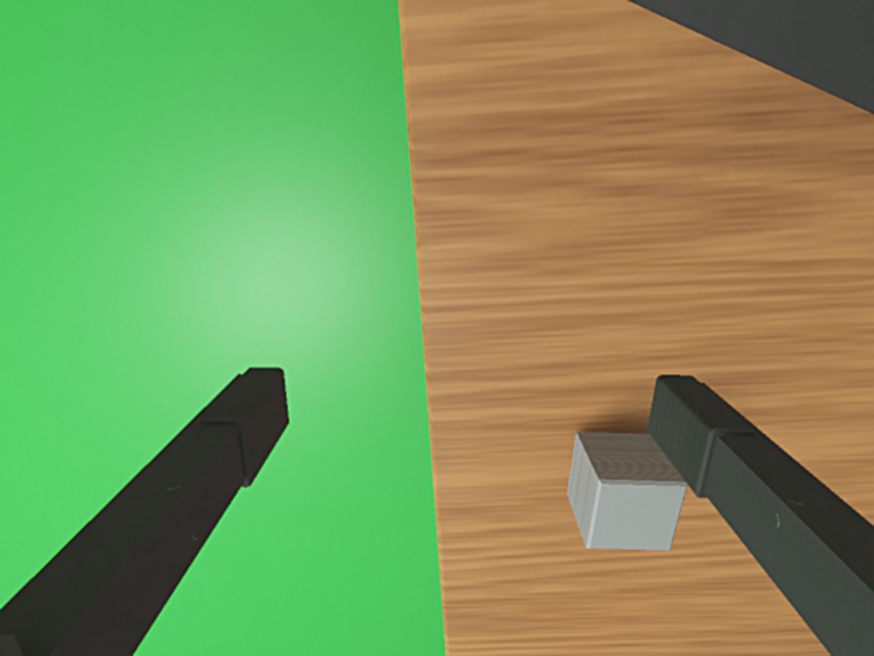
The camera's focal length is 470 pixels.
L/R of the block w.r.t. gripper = right
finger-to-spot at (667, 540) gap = 136 mm
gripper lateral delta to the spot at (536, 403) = right by 35 mm
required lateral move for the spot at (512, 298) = right
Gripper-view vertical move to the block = down
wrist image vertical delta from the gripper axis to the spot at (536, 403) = down by 48 mm
